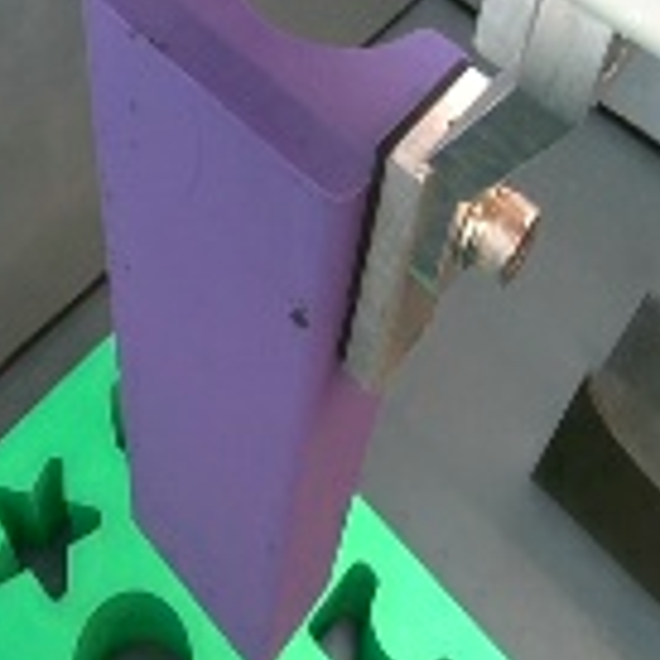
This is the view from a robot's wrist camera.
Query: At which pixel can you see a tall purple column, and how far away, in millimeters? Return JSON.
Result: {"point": [228, 272], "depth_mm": 140}
